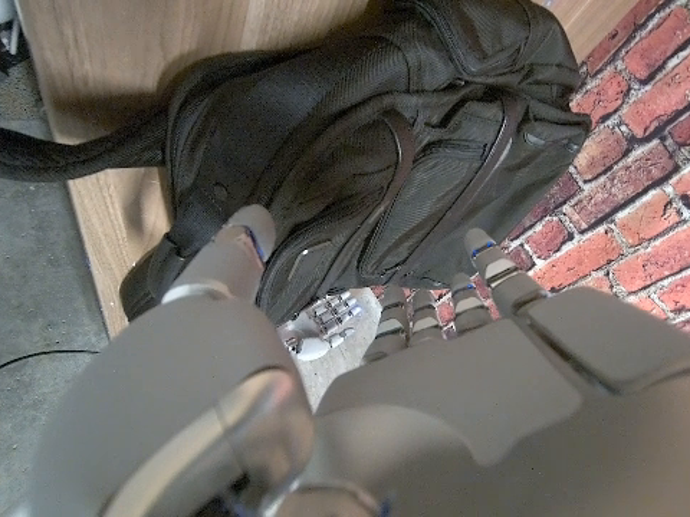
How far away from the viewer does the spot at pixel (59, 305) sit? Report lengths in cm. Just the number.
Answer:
89.5
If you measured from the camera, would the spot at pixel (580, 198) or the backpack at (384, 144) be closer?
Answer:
backpack at (384, 144)
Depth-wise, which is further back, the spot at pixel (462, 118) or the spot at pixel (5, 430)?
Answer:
spot at pixel (5, 430)
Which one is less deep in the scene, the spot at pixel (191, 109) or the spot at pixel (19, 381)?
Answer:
spot at pixel (191, 109)
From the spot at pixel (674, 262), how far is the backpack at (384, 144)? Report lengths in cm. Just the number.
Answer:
63.2
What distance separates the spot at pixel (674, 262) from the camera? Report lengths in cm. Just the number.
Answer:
51.0
